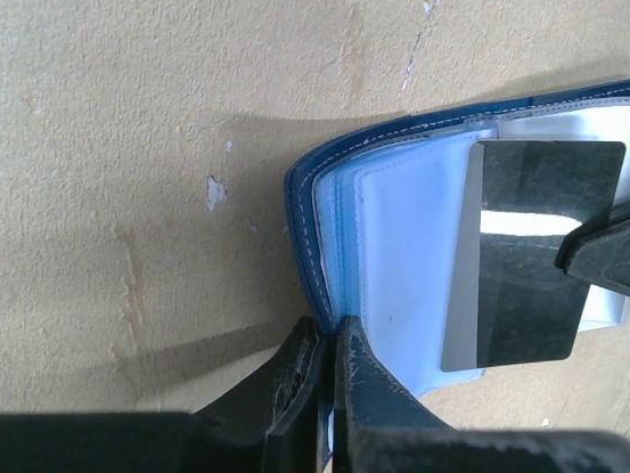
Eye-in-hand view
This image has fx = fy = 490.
The additional distance from the camera to point (x=518, y=1), beyond point (x=21, y=210), is 3.7 centimetres.
The additional distance from the camera to point (x=534, y=267), beyond point (x=353, y=26), is 3.1 centimetres.
The additional distance from the camera to point (x=607, y=174), beyond point (x=590, y=461), is 12.0 centimetres.
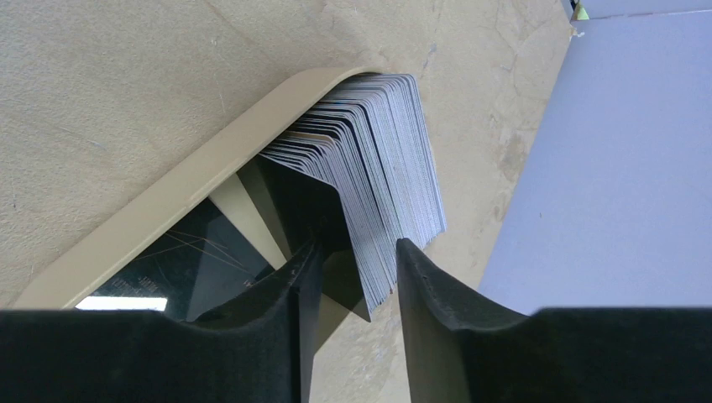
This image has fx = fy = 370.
The additional distance from the camera to point (x=224, y=19), beyond point (x=427, y=302), is 6.5 centimetres.
